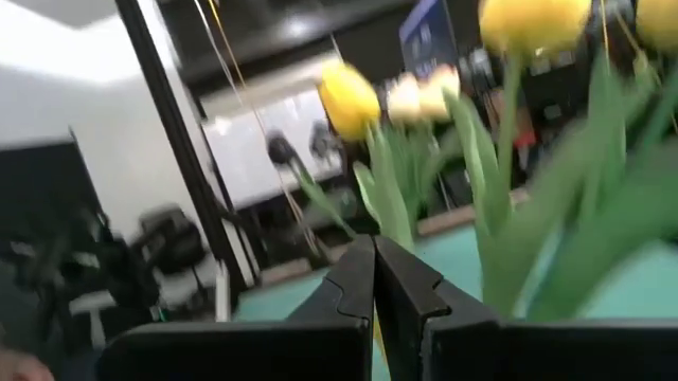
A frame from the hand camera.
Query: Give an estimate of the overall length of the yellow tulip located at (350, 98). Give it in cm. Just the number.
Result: 4.8
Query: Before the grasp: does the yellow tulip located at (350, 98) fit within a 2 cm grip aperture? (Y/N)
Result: N
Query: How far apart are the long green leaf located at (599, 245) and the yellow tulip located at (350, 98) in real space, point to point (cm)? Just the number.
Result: 14.3
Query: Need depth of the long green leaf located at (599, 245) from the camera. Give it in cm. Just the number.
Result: 11.3
